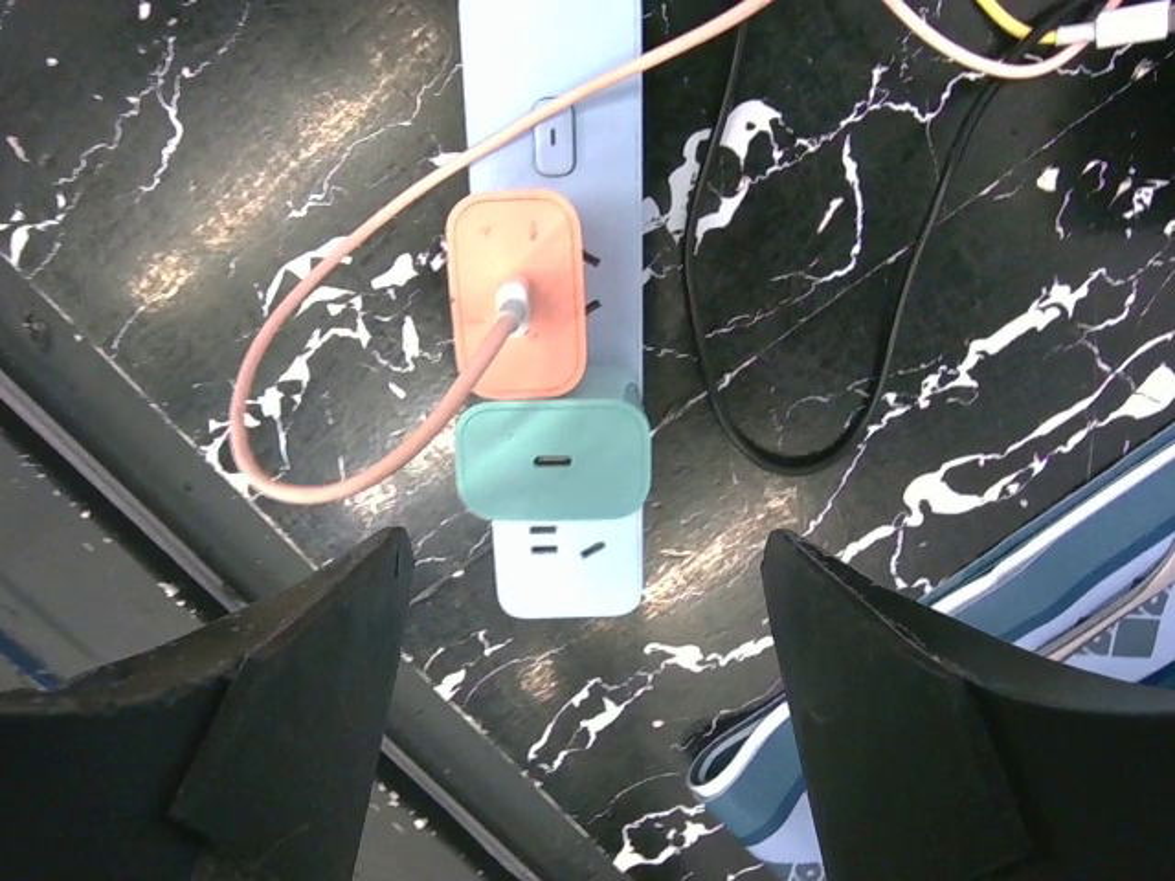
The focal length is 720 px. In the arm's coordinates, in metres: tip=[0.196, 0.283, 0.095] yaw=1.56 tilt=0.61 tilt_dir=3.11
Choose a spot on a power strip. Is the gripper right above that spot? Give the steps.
Power strip: at (549, 72)
Going straight down, the gripper lands at: (586, 517)
Offset right in the image: about -0.007 m
Offset up in the image: about 0.100 m
Image right, in the arm's axes = (cos(yaw), sin(yaw)) = (cos(1.56), sin(1.56)) = (0.011, 1.000)
Image up, in the arm's axes = (-sin(yaw), cos(yaw)) = (-1.000, 0.011)
Move = offset right * image right + offset up * image up = -0.007 * (0.011, 1.000) + 0.100 * (-1.000, 0.011) = (-0.100, -0.006) m
Goal = tip + move = (0.196, 0.283) + (-0.100, -0.006) = (0.096, 0.277) m
Distance to move = sqrt((-0.100)^2 + (-0.006)^2) = 0.100 m
Lined up (within 0.02 m)? 0.100 >= 0.02, so no
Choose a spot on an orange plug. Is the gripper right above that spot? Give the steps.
Orange plug: at (520, 294)
Going straight down, the gripper lands at: (586, 517)
Offset right in the image: about -0.012 m
Offset up in the image: about 0.051 m
Image right, in the arm's axes = (cos(yaw), sin(yaw)) = (cos(1.56), sin(1.56)) = (0.011, 1.000)
Image up, in the arm's axes = (-sin(yaw), cos(yaw)) = (-1.000, 0.011)
Move = offset right * image right + offset up * image up = -0.012 * (0.011, 1.000) + 0.051 * (-1.000, 0.011) = (-0.051, -0.011) m
Goal = tip + move = (0.196, 0.283) + (-0.051, -0.011) = (0.145, 0.272) m
Distance to move = sqrt((-0.051)^2 + (-0.011)^2) = 0.052 m
Lined up (within 0.02 m)? 0.052 >= 0.02, so no
